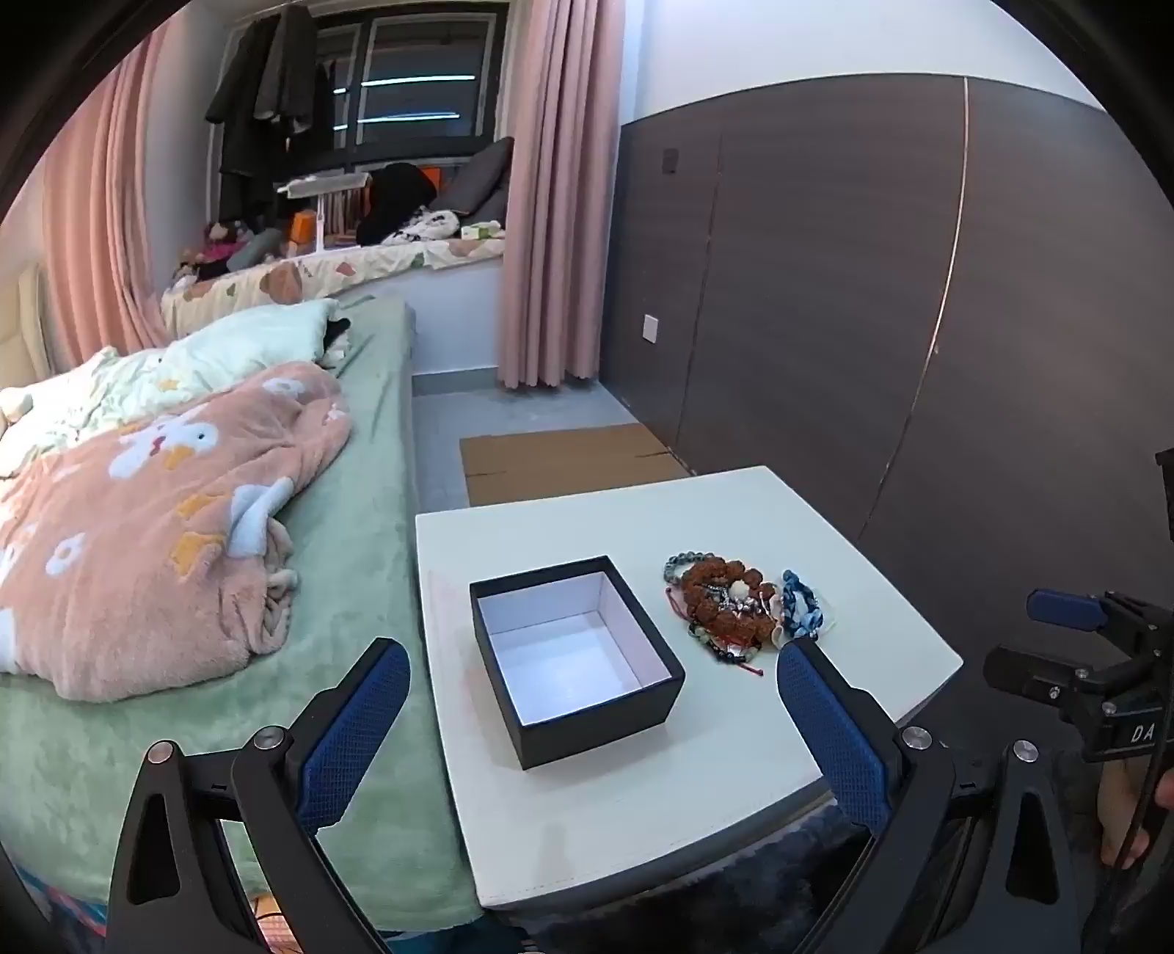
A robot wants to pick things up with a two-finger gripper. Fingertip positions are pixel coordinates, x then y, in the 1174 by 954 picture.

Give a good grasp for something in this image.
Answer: [[610, 669], [667, 636]]

